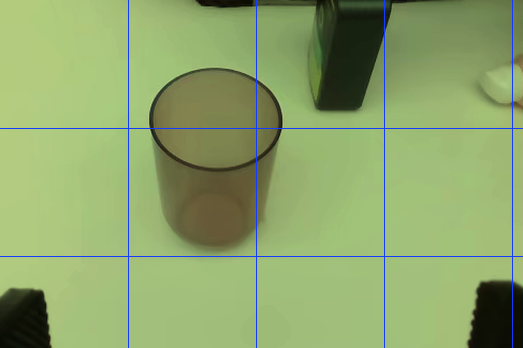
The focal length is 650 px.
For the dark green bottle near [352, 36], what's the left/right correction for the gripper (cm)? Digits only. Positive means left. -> -7.4
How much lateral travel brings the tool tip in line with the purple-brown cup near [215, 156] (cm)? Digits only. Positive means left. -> +1.8
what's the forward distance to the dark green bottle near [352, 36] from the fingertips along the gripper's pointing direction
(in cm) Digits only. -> 33.2
